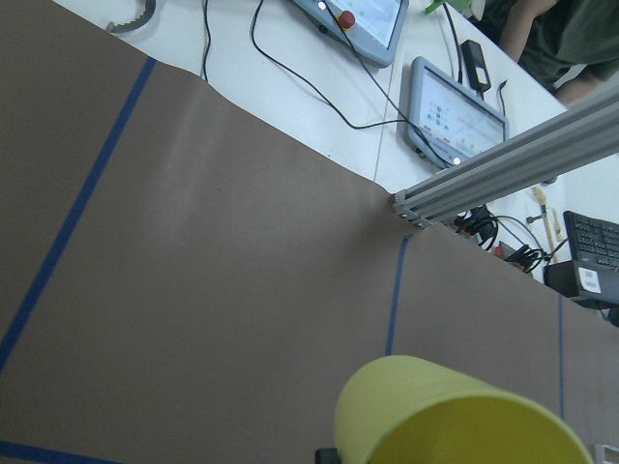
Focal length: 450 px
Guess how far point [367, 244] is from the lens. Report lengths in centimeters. The depth of point [367, 244] is 60.3 cm.
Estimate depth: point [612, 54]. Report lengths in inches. Point [612, 54] lies at roughly 60.4 in from the camera.
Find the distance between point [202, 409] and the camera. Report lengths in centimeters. Looking through the camera, point [202, 409] is about 42.9 cm away.
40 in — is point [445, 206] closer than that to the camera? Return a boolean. True
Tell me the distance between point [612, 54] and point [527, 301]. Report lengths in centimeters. Between point [612, 54] and point [527, 301], the distance is 124.5 cm.
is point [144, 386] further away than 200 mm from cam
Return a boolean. True
